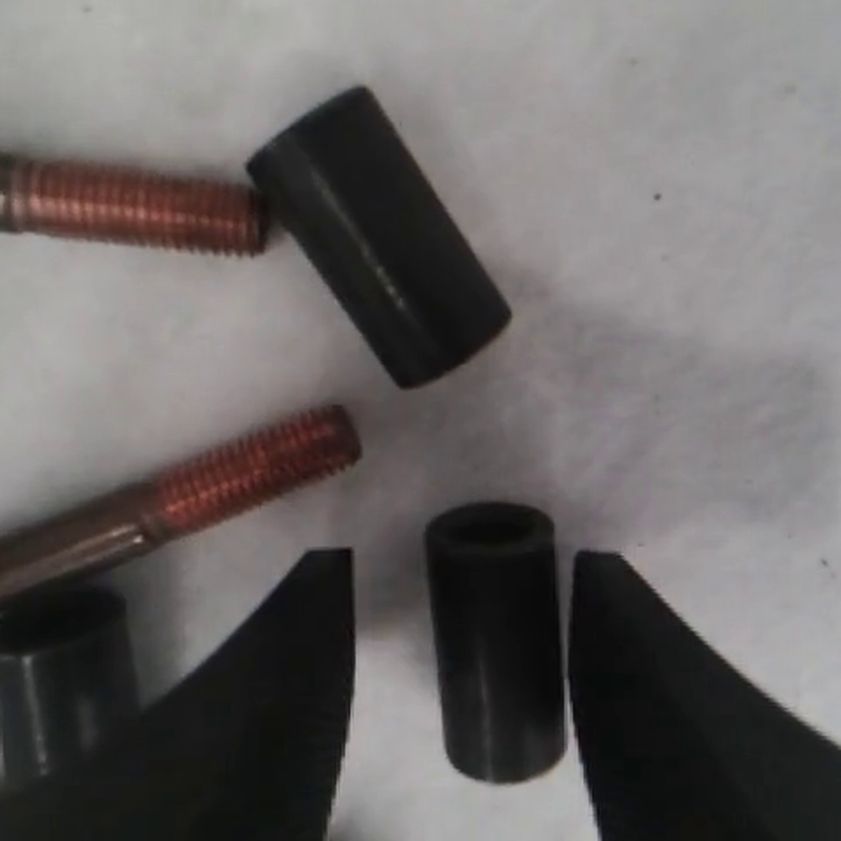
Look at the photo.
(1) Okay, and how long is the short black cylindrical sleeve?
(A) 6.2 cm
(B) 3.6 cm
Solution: B
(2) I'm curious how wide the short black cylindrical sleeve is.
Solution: 1.7 cm.
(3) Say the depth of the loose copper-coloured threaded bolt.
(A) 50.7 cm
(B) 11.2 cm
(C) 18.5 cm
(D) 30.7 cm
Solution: B
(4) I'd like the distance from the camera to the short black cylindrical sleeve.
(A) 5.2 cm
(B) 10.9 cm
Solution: B
